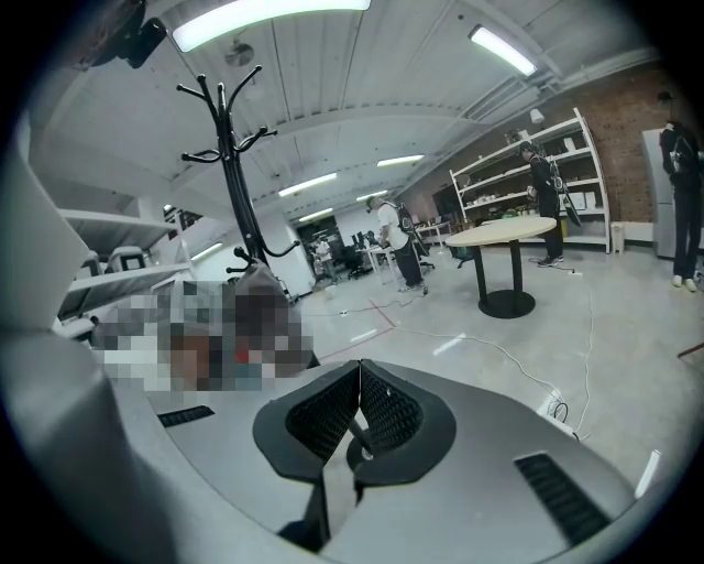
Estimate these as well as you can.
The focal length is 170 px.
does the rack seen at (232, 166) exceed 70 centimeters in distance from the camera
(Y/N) N.
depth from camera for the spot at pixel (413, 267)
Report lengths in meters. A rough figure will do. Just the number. 2.50
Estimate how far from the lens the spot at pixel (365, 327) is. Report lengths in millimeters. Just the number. 1955
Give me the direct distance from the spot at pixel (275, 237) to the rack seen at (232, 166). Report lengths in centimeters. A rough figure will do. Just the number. 469
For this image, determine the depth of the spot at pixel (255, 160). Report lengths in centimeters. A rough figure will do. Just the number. 203
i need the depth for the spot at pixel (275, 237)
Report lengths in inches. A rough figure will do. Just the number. 174
